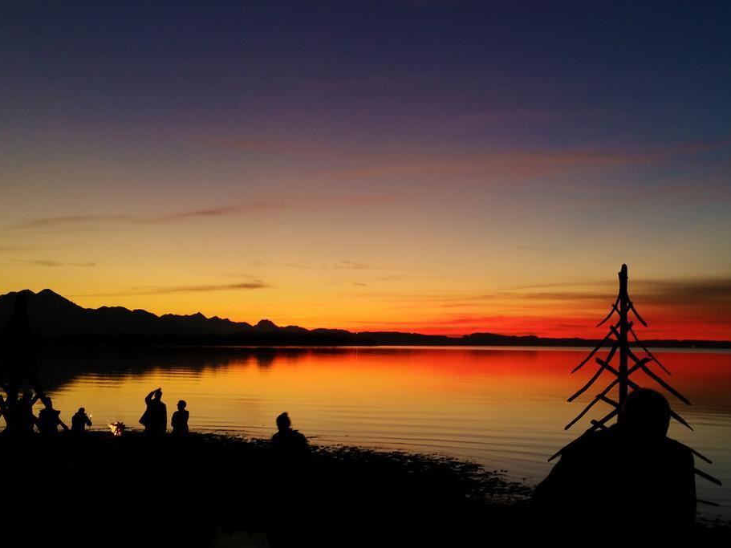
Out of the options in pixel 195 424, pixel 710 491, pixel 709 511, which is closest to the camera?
pixel 709 511

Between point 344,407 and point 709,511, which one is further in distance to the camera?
point 344,407

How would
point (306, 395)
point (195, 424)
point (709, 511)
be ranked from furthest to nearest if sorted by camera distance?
point (306, 395)
point (195, 424)
point (709, 511)

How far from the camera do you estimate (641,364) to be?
25.2m

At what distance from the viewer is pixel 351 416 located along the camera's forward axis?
53.2 m

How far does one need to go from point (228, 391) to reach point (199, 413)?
20384mm

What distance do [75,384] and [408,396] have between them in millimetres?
40908

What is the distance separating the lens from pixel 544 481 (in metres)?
4.98

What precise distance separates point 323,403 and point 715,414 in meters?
36.4

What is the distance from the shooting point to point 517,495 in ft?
79.6

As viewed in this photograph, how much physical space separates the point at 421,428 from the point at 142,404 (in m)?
27.3

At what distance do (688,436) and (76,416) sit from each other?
40.3m

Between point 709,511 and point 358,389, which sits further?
point 358,389

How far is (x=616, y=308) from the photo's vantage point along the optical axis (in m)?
26.0

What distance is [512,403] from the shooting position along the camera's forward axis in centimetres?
6404

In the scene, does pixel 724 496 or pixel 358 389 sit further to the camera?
pixel 358 389

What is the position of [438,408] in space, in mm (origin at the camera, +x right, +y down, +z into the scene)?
(6862, 12636, 59183)

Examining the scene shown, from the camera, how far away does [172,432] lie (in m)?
25.3

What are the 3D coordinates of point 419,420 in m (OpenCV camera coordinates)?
(4.36, 11.80, 51.01)

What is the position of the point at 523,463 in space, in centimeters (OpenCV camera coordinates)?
(847, 1013, 3373)

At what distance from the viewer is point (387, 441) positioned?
132 feet

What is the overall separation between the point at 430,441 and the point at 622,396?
58.7 feet

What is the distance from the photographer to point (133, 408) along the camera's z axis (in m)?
54.9
